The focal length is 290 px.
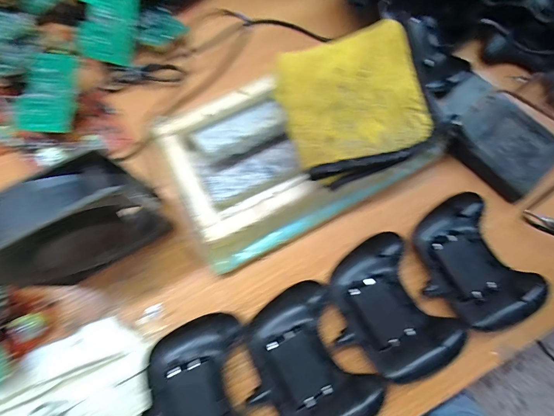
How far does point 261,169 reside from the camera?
29.6 centimetres

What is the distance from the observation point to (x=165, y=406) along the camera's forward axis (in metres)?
0.245

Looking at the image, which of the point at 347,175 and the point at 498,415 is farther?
the point at 498,415

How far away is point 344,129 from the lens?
0.270 m

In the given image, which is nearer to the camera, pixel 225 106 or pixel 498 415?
pixel 225 106

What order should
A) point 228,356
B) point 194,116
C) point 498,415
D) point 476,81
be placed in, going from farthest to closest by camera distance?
1. point 498,415
2. point 476,81
3. point 194,116
4. point 228,356

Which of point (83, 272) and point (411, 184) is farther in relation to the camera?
point (411, 184)

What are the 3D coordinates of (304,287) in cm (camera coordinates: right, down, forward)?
(2.6, 7.5, 27.5)

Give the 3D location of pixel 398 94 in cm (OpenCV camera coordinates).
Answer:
(11.5, -10.7, 27.7)

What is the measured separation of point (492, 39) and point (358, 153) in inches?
8.93

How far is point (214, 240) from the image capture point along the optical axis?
256mm

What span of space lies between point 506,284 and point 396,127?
182 millimetres

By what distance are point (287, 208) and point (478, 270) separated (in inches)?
7.59

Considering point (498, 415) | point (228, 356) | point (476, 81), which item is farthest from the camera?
point (498, 415)

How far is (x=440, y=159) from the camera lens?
1.044ft

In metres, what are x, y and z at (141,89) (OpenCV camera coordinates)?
(-0.158, -0.137, 0.341)

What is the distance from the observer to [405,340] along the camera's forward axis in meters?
0.262

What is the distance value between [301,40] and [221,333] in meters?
0.344

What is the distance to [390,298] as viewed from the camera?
275 millimetres

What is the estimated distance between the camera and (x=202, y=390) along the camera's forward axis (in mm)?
249

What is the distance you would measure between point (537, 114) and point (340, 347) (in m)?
0.319

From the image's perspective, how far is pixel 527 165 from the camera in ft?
1.016

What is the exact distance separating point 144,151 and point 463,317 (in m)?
0.356
